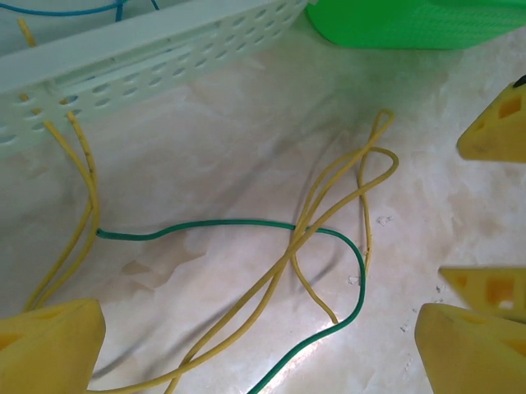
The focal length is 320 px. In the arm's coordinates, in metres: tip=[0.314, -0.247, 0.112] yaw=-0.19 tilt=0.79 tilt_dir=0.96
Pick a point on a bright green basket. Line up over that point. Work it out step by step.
Bright green basket: pixel (373, 24)
Spot straight below the gripper: (192, 299)
Gap right in the image ≈ 0.100 m
Gap up in the image ≈ 0.178 m
Image right, in the arm's axes = (cos(yaw), sin(yaw)) = (cos(-0.19), sin(-0.19)) = (0.982, -0.189)
Image up, in the arm's axes = (-sin(yaw), cos(yaw)) = (0.189, 0.982)
Move = gap right * image right + gap up * image up = 0.100 * (0.982, -0.189) + 0.178 * (0.189, 0.982) = (0.132, 0.156) m
New position = tip + move = (0.314, -0.247) + (0.132, 0.156) = (0.446, -0.091) m
Length of the move = sqrt(0.132^2 + 0.156^2) = 0.204 m
Lined up to begin with (within 0.02 m)? 0.204 >= 0.02, so no
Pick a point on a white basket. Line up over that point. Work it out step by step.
White basket: pixel (99, 73)
Spot straight below the gripper: (192, 299)
Gap right in the image ≈ -0.055 m
Gap up in the image ≈ 0.092 m
Image right, in the arm's axes = (cos(yaw), sin(yaw)) = (cos(-0.19), sin(-0.19)) = (0.982, -0.189)
Image up, in the arm's axes = (-sin(yaw), cos(yaw)) = (0.189, 0.982)
Move = gap right * image right + gap up * image up = -0.055 * (0.982, -0.189) + 0.092 * (0.189, 0.982) = (-0.037, 0.101) m
New position = tip + move = (0.314, -0.247) + (-0.037, 0.101) = (0.277, -0.146) m
Length of the move = sqrt((-0.037)^2 + 0.101^2) = 0.108 m
Lined up to begin with (within 0.02 m)? 0.108 >= 0.02, so no
